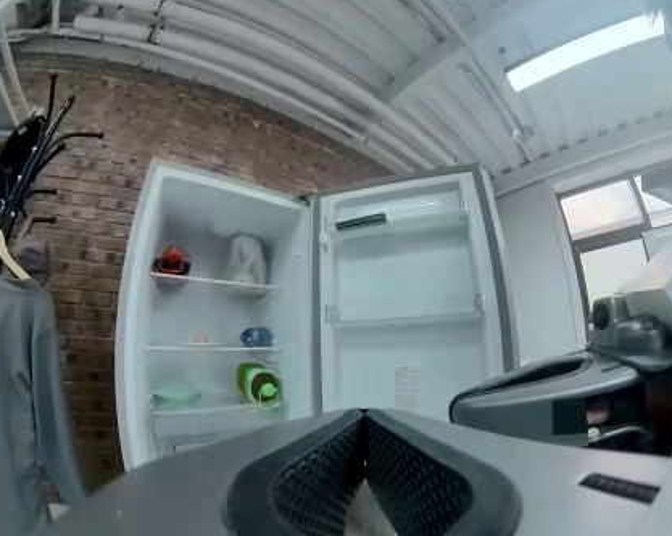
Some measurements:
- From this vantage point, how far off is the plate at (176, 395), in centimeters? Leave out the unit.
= 66.4
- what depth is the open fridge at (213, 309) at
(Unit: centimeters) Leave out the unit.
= 92.1
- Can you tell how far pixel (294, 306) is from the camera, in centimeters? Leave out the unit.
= 73.7
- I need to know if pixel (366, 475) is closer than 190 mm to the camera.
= Yes
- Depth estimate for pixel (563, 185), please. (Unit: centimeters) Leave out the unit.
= 218.6
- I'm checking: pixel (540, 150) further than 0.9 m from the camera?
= Yes
